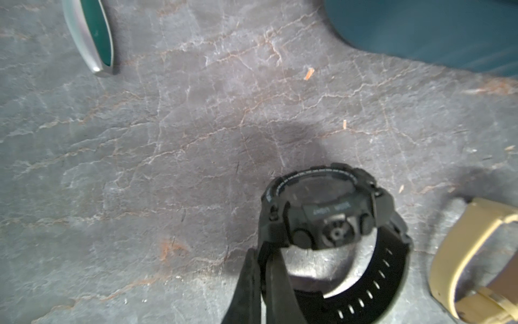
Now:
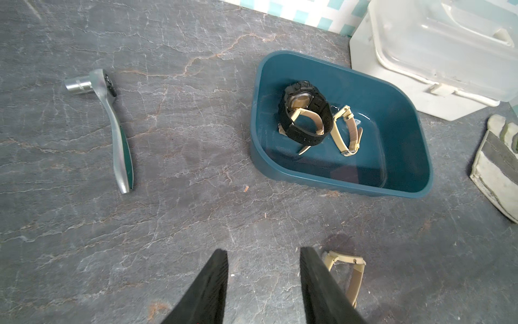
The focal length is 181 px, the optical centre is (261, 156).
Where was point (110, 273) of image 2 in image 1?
[103, 194]
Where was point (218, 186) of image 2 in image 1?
[257, 68]
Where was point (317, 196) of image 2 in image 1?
[459, 92]
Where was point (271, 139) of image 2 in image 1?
out of view
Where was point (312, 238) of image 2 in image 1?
[437, 172]
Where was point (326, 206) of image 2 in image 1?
[477, 114]
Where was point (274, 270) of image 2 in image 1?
hidden
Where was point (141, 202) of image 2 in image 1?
[132, 92]
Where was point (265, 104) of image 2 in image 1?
out of view
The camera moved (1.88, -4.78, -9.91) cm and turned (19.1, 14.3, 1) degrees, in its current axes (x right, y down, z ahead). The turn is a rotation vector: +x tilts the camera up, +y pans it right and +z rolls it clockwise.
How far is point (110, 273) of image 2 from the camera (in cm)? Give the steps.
In image 1: (103, 194)
Lens distortion: small, but non-square pixels can throw off triangulation
Depth ≈ 17.4 cm
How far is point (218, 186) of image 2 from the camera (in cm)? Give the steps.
In image 1: (257, 68)
Lens distortion: small, but non-square pixels can throw off triangulation
Depth ≈ 22.7 cm
